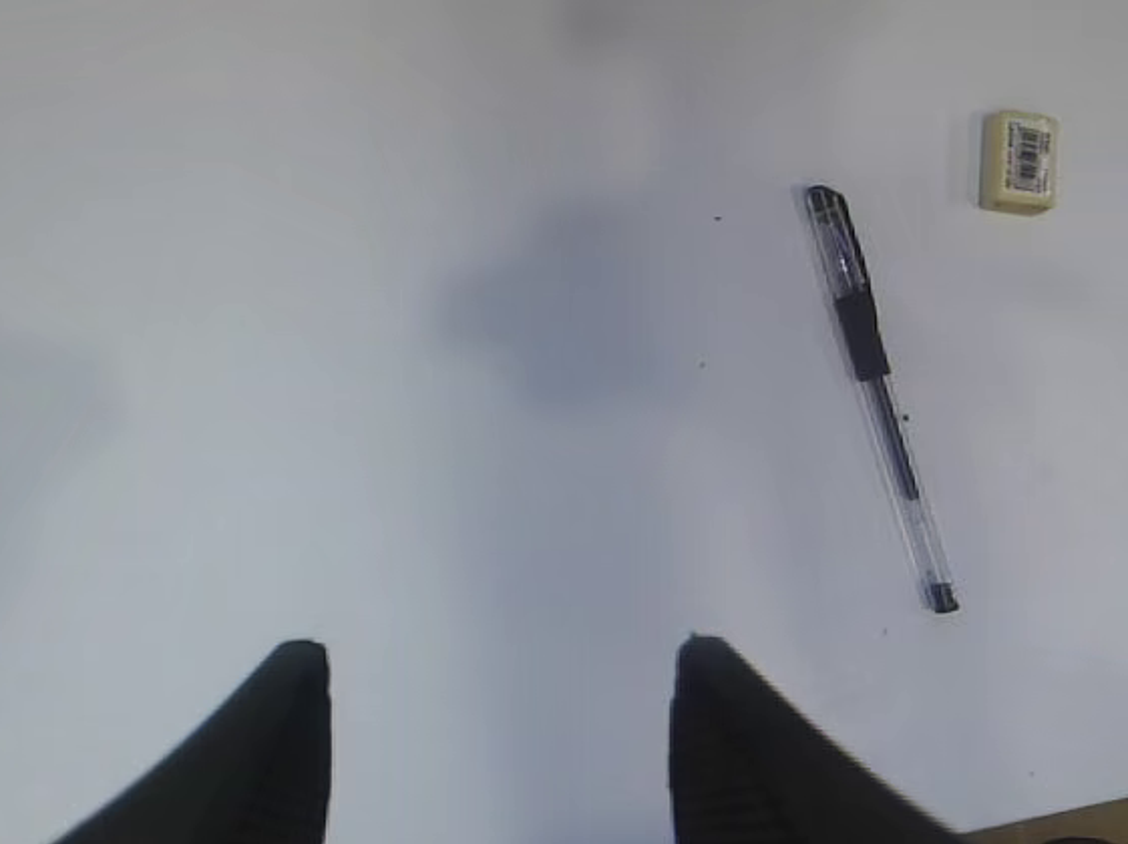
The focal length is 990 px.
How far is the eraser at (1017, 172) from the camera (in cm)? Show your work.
Physical size: about 3.5 cm
Opposite edges: (1016, 213), (1020, 113)
Apparent size = sqrt((1020 - 1016)^2 + (213 - 113)^2) = 100 px
Depth = focal length * physical size / apparent size = 990 * 3.5 / 100 = 34.6 cm
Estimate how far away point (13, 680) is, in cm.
29.7
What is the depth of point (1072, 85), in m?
0.363
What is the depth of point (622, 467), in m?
0.329
